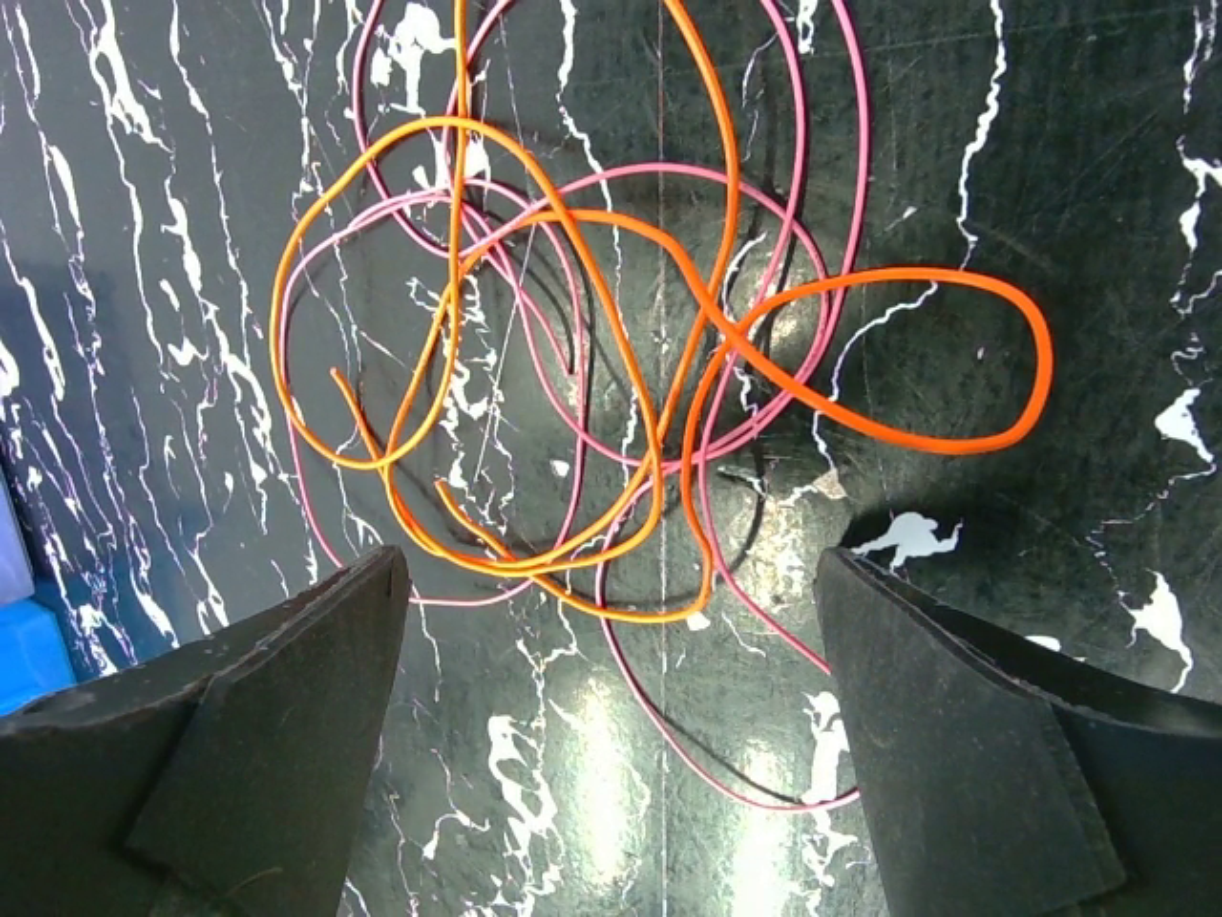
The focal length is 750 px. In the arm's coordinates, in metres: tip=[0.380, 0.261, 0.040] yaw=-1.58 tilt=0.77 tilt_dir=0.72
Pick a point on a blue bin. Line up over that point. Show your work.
Blue bin: pixel (35, 667)
Going straight down, the gripper lands at: (676, 519)
Error right in the image: about -0.386 m
Error up in the image: about -0.166 m
Image right, in the arm's axes = (cos(yaw), sin(yaw)) = (cos(-1.58), sin(-1.58)) = (-0.009, -1.000)
Image up, in the arm's axes = (-sin(yaw), cos(yaw)) = (1.000, -0.009)
Move = error right * image right + error up * image up = -0.386 * (-0.009, -1.000) + (-0.166) * (1.000, -0.009) = (-0.163, 0.387) m
Goal = tip + move = (0.380, 0.261) + (-0.163, 0.387) = (0.217, 0.648) m
Length of the move = sqrt((-0.163)^2 + 0.387^2) = 0.420 m
Lined up before the move (within 0.02 m)? 0.420 >= 0.02, so no
